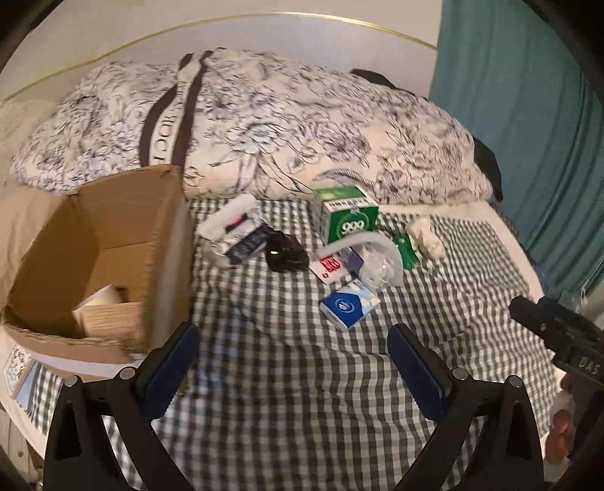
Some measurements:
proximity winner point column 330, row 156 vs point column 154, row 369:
Point column 154, row 369.
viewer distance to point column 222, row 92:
42.4 centimetres.
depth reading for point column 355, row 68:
78.8 centimetres.
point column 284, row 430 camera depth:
19.5 centimetres.
